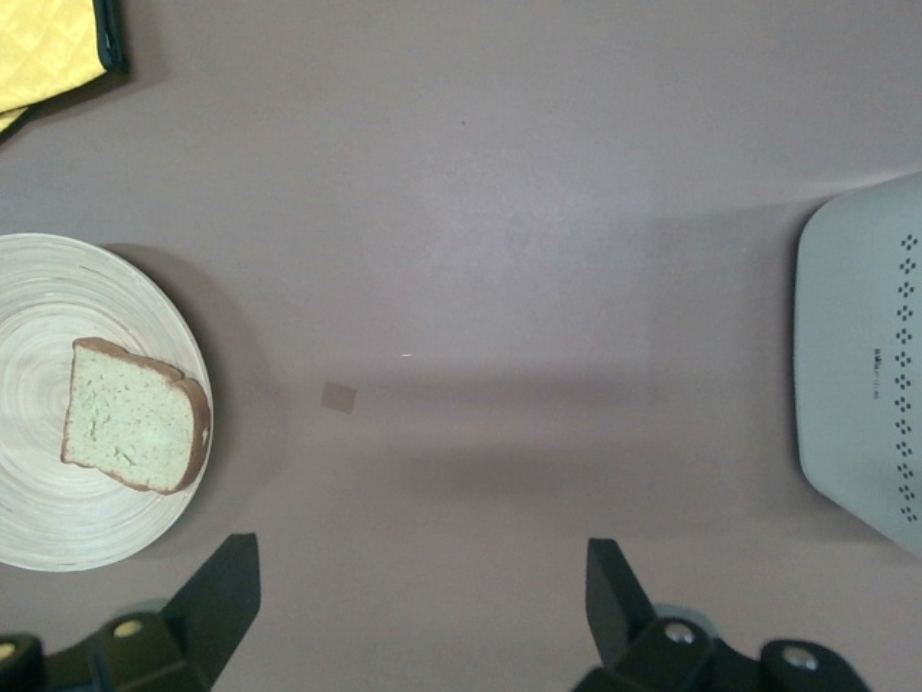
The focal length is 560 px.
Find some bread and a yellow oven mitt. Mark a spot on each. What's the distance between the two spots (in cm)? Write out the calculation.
Bread: at (139, 418), depth ≈ 47.7 cm
Yellow oven mitt: at (59, 43), depth ≈ 48.1 cm
Difference in the image plane ≈ 33.3 cm
Depth difference = 48.1 - 47.7 = 0.4 cm
Distance = √(difference in the image plane² + depth difference²) = √(33.3² + 0.4²) = 33.3 cm
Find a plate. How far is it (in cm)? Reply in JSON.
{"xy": [68, 519], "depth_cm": 53.2}
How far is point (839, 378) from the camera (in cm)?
38.8
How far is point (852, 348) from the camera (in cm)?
37.0
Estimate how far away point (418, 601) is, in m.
0.52
